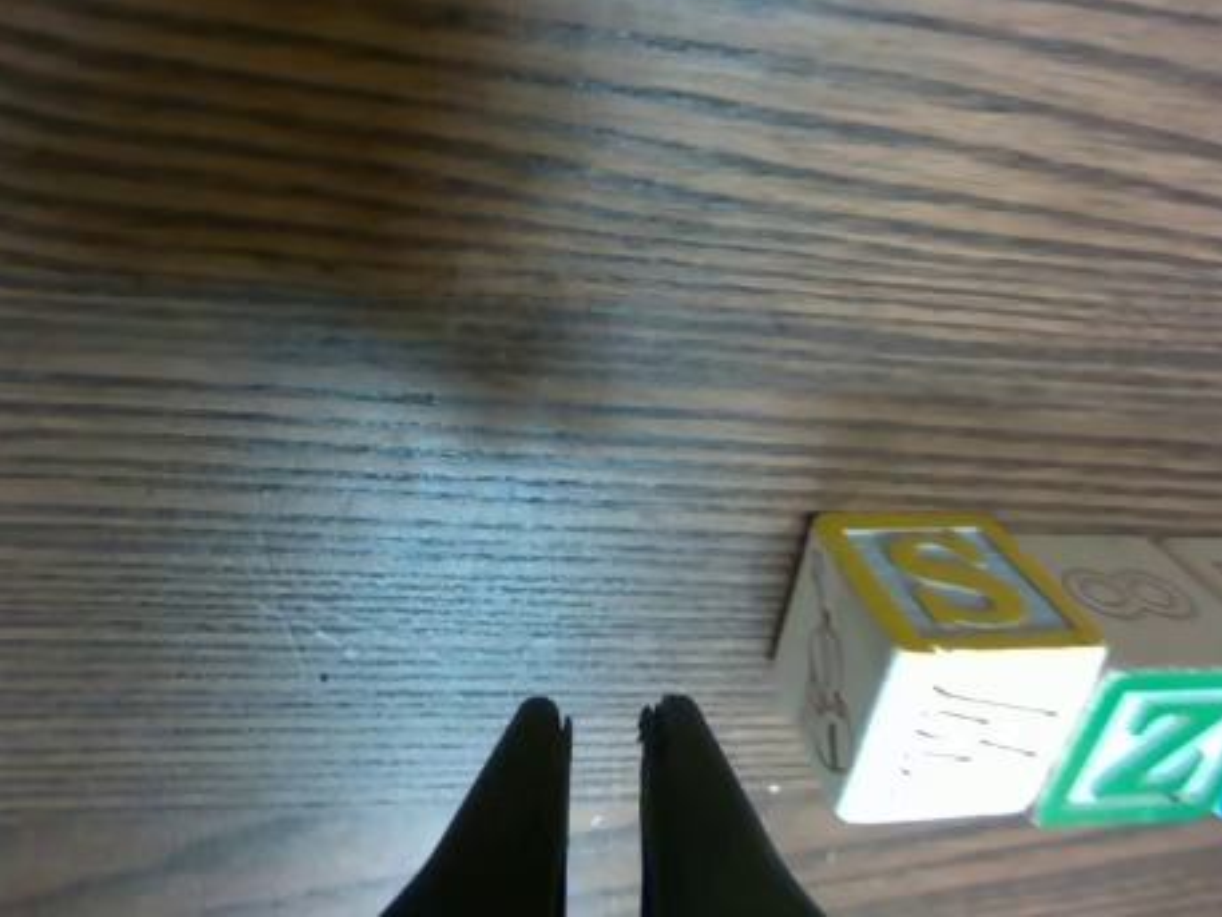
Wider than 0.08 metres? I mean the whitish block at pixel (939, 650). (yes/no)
no
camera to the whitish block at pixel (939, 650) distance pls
about 0.103 metres
